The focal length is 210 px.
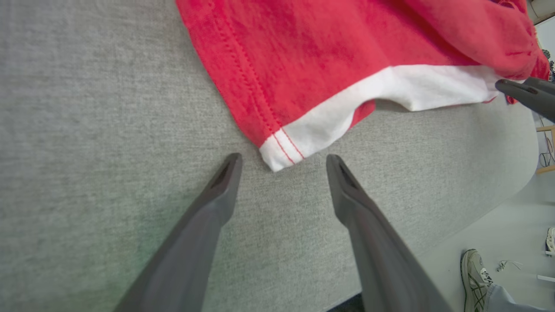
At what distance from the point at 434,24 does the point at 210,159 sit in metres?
0.15

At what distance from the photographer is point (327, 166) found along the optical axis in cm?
10.3

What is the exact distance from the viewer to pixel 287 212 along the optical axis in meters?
0.11

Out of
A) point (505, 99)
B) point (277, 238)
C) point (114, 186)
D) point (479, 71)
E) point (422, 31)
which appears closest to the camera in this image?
point (114, 186)

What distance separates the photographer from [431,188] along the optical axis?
172mm

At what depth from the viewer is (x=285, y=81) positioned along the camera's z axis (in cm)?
9.1

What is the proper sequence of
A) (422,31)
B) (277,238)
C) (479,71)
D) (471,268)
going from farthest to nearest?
1. (471,268)
2. (479,71)
3. (422,31)
4. (277,238)

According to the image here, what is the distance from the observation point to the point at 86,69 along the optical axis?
0.08 metres

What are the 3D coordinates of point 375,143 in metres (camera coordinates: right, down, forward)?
(0.067, -0.004, 0.142)

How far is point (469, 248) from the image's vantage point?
2.655ft

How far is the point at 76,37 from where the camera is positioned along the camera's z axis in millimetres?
75

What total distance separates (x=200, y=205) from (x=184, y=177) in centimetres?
2.0

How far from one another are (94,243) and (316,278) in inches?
4.18

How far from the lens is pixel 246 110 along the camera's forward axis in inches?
3.74

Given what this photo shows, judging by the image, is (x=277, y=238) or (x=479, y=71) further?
(x=479, y=71)

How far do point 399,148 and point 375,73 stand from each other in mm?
84

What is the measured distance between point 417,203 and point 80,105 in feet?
0.69

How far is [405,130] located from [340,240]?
0.10 m

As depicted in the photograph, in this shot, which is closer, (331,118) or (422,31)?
(331,118)

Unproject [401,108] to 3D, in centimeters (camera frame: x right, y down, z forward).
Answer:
(9.4, -3.0, 15.7)

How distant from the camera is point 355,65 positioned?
8.9 centimetres

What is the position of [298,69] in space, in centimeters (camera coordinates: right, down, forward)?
(1.0, -3.4, 9.0)

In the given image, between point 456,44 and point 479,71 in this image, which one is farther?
point 479,71
